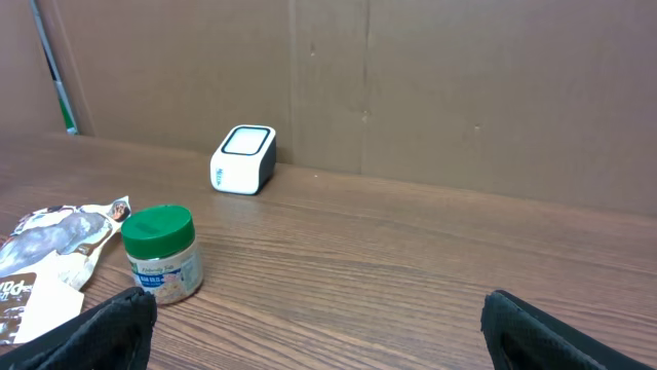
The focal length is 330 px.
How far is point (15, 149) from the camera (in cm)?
78.3
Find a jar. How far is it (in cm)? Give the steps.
Location: (162, 248)
Edge pixels: (152, 207), (176, 301)
Span in pixels = √((176 - 152)² + (301 - 207)²) = 97 px
True span ≈ 9.9 cm
Depth = focal length · true span / span in pixels = 330 · 9.9 / 97 = 33.7 cm
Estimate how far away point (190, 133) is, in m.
0.791
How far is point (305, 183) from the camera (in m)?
0.619
